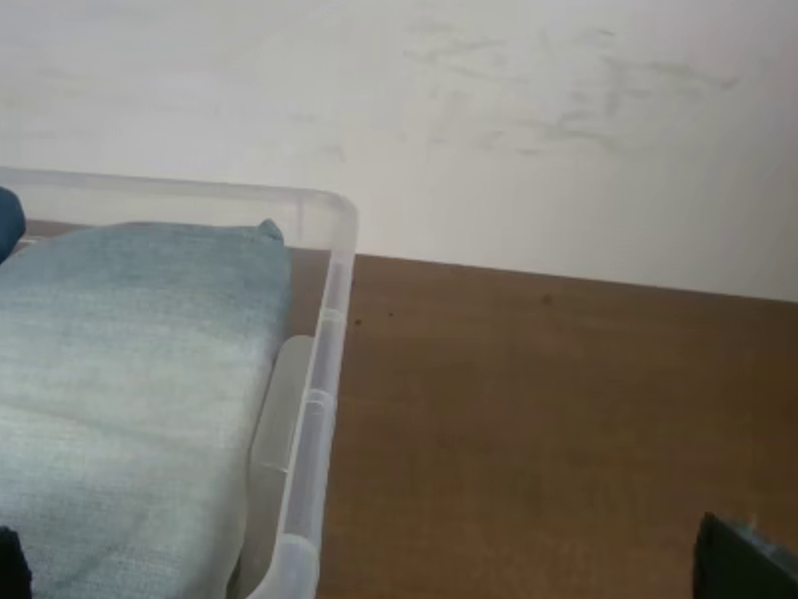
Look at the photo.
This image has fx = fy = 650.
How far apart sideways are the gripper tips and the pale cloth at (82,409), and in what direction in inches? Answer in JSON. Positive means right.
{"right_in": -3.6}
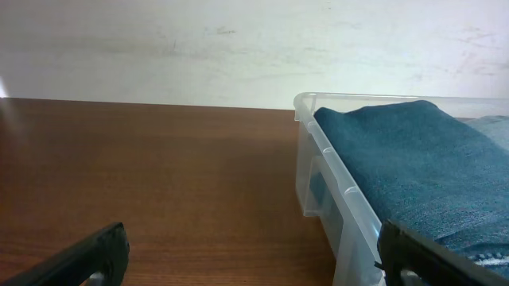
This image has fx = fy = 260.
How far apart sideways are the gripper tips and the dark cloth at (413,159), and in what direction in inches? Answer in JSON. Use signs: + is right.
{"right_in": 5.8}
